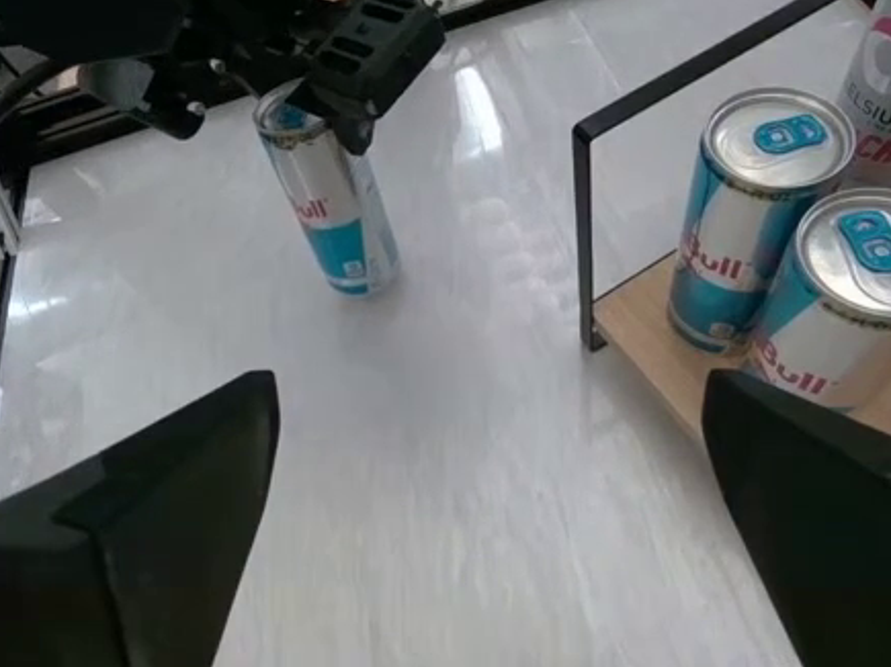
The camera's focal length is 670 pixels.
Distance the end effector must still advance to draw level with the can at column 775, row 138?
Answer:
around 6.1 inches
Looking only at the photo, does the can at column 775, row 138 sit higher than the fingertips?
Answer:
yes
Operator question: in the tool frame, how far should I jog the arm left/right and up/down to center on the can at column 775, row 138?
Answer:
right: 4.7 inches; up: 1.0 inches
